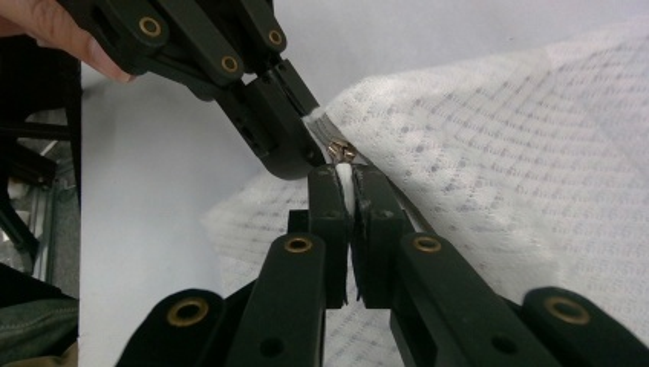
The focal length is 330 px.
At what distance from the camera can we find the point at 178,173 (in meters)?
0.187

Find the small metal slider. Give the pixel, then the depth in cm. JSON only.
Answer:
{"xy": [340, 150], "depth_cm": 9.8}

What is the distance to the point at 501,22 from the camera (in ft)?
0.583

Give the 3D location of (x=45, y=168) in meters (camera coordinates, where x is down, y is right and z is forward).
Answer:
(-0.049, -0.959, 1.135)

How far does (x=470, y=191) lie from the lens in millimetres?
104

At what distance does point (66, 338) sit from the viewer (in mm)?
307

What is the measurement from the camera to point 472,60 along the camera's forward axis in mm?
169

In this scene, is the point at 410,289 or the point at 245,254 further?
the point at 245,254

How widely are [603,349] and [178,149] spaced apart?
0.649ft

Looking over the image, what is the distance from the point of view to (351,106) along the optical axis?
0.307ft

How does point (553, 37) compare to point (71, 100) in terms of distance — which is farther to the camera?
point (71, 100)

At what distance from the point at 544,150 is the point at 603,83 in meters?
0.043

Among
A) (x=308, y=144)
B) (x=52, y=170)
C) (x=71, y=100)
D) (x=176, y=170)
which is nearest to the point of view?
(x=308, y=144)

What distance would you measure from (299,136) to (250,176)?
0.081 meters

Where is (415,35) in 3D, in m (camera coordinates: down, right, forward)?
(-0.084, 0.052, 0.189)

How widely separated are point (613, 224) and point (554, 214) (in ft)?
0.061

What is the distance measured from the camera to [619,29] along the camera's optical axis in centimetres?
15.7

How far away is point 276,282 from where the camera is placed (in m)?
0.059
